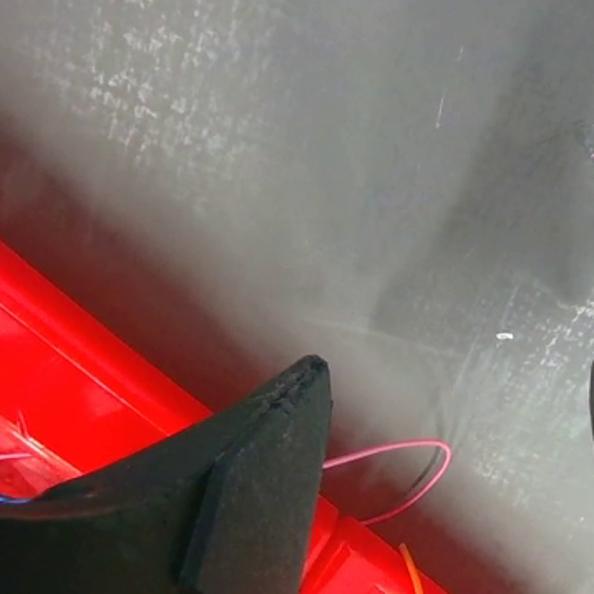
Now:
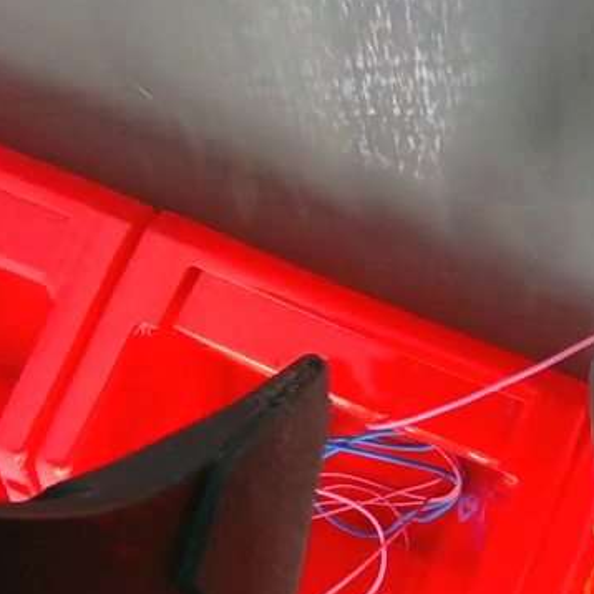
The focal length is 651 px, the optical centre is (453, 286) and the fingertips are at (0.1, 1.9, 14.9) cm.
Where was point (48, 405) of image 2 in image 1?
out of view
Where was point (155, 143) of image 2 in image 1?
out of view
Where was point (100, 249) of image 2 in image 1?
out of view
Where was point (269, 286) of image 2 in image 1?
[20, 298]
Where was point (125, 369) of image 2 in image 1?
out of view
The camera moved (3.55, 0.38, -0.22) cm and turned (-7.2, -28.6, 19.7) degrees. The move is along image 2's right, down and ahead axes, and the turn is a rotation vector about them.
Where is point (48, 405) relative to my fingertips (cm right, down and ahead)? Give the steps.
In image 1: out of view, so can't triangulate
Estimated depth ≈ 15.5 cm
Right of the camera ≈ -9.8 cm
Down from the camera ≈ 2.9 cm
Offset = (right, down, depth) - fingertips = (-9.8, 2.9, 15.5) - (0.1, 1.9, 14.9) = (-9.9, 1.0, 0.6) cm
Between the fingers? no
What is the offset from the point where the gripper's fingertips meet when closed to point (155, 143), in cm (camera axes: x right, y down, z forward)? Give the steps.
In image 1: out of view, so can't triangulate
Estimated depth ≈ 18.7 cm
Right of the camera = (x - centre x) * depth / focal length = (155 - 453) * 18.7 / 651 = -8.6 cm
Down from the camera = (y - centre y) * depth / focal length = (143 - 286) * 18.7 / 651 = -4.1 cm
Offset = (right, down, depth) - fingertips = (-8.6, -4.1, 18.7) - (0.1, 1.9, 14.9) = (-8.7, -6.0, 3.8) cm
Between the fingers? no
